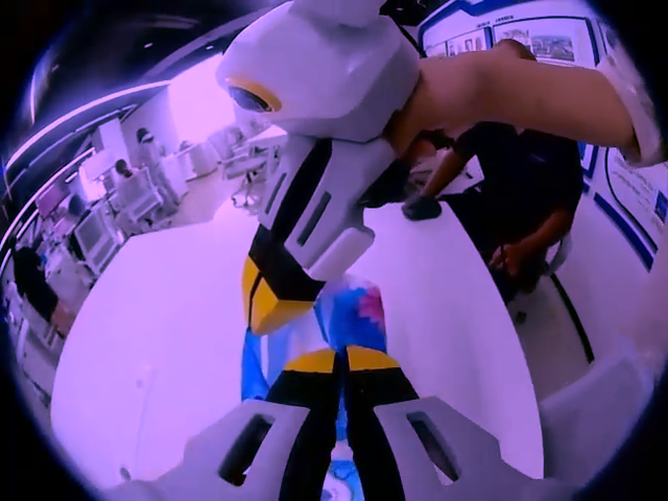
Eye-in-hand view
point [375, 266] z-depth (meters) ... 0.368
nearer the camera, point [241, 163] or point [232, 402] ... point [232, 402]
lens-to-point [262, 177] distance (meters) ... 2.500
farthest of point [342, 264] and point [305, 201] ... point [305, 201]
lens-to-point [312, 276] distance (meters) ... 0.097
